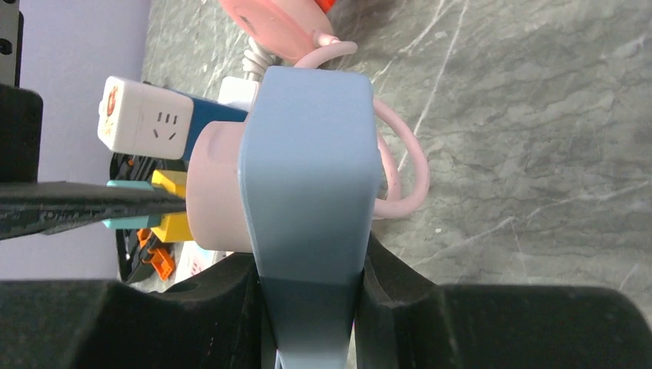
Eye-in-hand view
the round pink plug seen at (215, 188) observed depth (inches)	3.2
the spot at (267, 200) ↔ the spot at (424, 197) distance (inches)	4.9
the spot at (18, 191)-the light blue socket cube seen at (311, 169) closer to camera	light blue socket cube seen at (311, 169)
depth gap the spot at (156, 210) vs the spot at (296, 144) (inches)	2.4
the spot at (216, 157) camera range (inches)	3.3
the spot at (223, 153) camera depth (inches)	3.4
the spot at (424, 197) depth value (inches)	6.8
